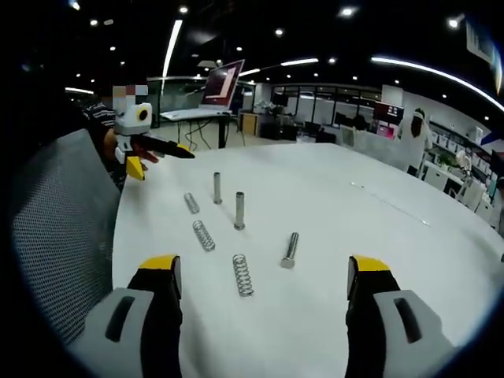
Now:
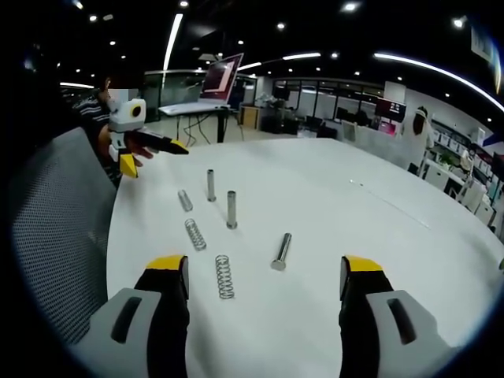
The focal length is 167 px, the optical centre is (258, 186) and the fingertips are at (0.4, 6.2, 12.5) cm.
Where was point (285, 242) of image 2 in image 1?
[293, 241]
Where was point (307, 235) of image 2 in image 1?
[313, 235]
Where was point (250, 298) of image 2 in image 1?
[258, 296]
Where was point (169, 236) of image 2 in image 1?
[176, 238]
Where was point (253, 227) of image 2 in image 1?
[261, 228]
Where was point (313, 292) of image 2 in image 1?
[321, 289]
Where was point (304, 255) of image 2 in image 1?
[311, 254]
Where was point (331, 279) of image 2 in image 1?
[338, 278]
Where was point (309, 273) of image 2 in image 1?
[316, 271]
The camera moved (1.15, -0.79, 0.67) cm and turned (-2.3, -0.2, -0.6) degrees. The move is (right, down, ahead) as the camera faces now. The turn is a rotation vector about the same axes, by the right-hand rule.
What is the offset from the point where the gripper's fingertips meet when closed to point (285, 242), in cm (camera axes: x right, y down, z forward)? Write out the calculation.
Same point in image 1: (293, 241)
Lens distortion: small
Corrected for the turn = (293, 241) rotated by (2.3, 0.2, 0.6) degrees = (293, 234)
Shift in x = 293 - 285 = 8 px, too small to triangulate
Estimated depth ≈ 21.8 cm
Right of the camera ≈ 3.8 cm
Down from the camera ≈ 7.7 cm
Offset = (right, down, depth) - fingertips = (3.8, 7.7, 21.8) - (0.4, 6.2, 12.5) = (3.4, 1.5, 9.3) cm
Would closing now pinch that exact spot? no
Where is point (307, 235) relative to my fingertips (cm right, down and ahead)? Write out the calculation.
Same point in image 1: (313, 235)
Lens distortion: small
Corrected for the turn = (313, 235) rotated by (2.3, 0.2, 0.6) degrees = (313, 228)
Shift in y = 228 - 235 = -7 px, too small to triangulate
Estimated depth ≈ 24.0 cm
Right of the camera ≈ 7.5 cm
Down from the camera ≈ 7.6 cm
Offset = (right, down, depth) - fingertips = (7.5, 7.6, 24.0) - (0.4, 6.2, 12.5) = (7.1, 1.4, 11.5) cm
Would closing now pinch that exact spot? no
